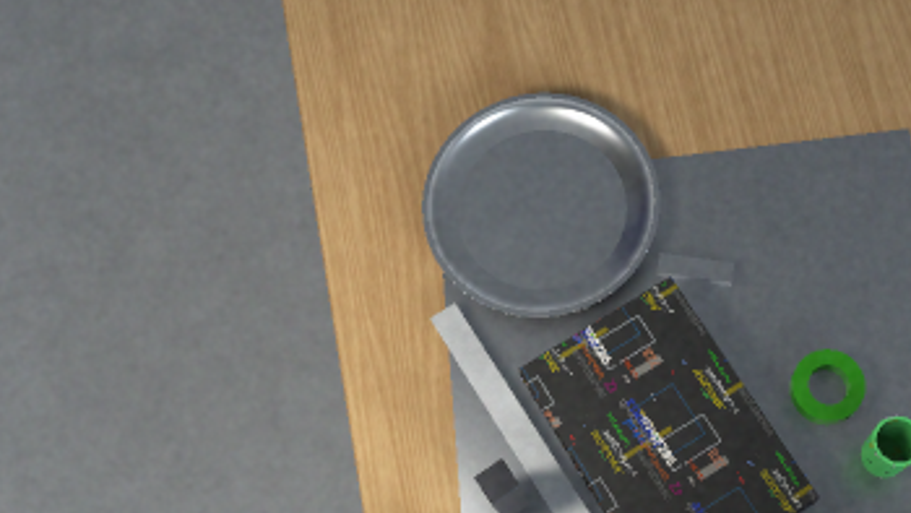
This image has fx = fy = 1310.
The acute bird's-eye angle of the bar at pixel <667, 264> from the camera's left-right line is 11°.
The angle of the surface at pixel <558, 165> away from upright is 90°.
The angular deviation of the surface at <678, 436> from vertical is 90°.
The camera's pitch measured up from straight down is 20°.
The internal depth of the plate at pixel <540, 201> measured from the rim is 1.7 centimeters.
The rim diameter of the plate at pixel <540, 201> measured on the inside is 19.0 centimeters.
